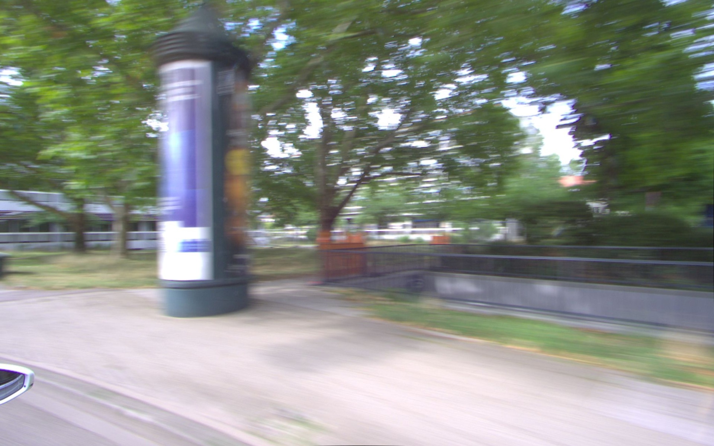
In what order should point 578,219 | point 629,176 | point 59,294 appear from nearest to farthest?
point 59,294 → point 578,219 → point 629,176

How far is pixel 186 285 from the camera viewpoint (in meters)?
5.76

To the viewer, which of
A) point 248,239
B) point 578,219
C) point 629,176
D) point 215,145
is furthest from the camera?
point 629,176

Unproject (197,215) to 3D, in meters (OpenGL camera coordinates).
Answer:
(-2.57, 0.23, -5.86)

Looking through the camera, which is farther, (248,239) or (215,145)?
(248,239)

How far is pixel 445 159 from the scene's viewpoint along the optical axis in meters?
18.7

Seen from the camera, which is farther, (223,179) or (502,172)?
(502,172)

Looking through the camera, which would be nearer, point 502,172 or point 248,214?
point 248,214

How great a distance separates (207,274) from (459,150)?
17.1 meters

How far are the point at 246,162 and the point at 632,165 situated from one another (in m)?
13.2

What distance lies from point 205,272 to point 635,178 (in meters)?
14.5

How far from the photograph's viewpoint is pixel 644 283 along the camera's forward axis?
8.43 metres

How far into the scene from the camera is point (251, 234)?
21.8 ft

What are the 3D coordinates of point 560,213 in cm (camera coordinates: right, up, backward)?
(592, 47, -1065)

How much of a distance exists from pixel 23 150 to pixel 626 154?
3093cm

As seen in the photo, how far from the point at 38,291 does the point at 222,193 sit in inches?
236

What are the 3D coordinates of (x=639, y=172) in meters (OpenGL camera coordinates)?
(10.23, 2.00, -13.24)

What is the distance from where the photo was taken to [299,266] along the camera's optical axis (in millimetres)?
15423

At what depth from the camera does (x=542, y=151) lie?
39.6 meters

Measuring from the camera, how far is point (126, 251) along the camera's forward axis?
1693 centimetres

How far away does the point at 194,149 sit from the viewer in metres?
5.86

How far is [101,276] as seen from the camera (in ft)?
36.3

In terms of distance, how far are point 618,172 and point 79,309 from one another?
1580 centimetres
